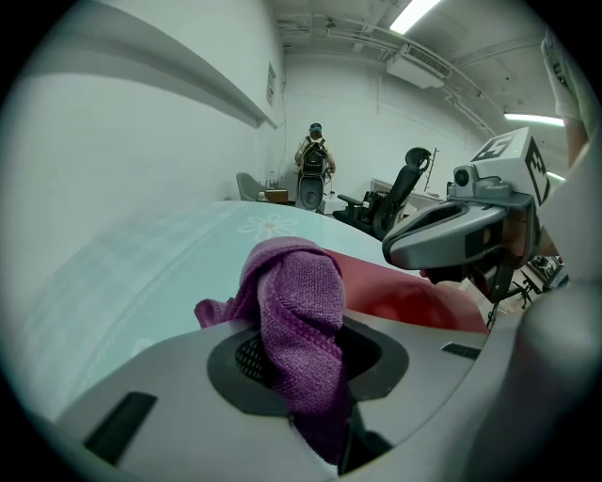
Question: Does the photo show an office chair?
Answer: yes

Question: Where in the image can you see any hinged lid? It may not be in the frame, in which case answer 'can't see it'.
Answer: can't see it

